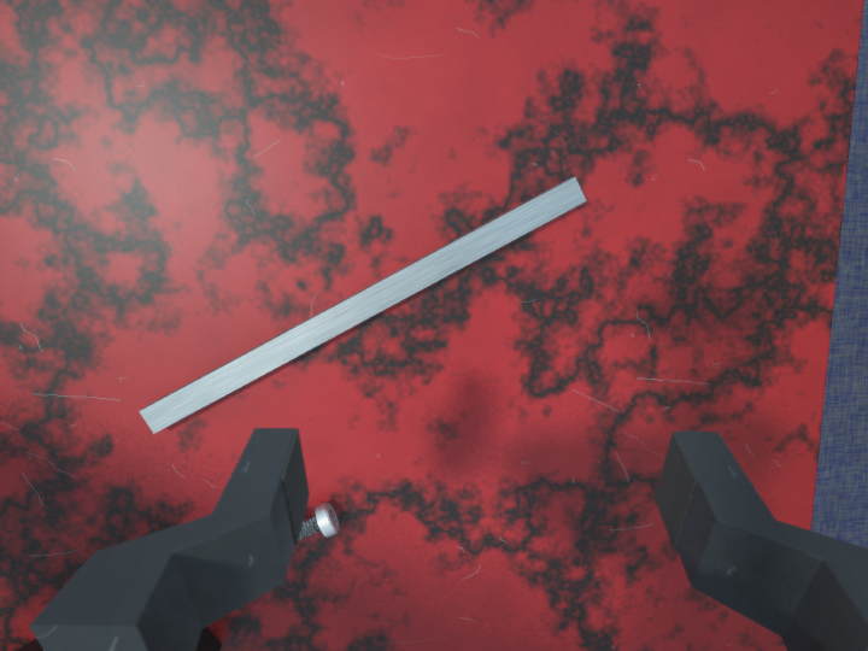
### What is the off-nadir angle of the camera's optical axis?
10°

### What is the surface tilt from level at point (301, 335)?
0°

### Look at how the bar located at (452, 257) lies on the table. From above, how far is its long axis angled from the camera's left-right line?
28°

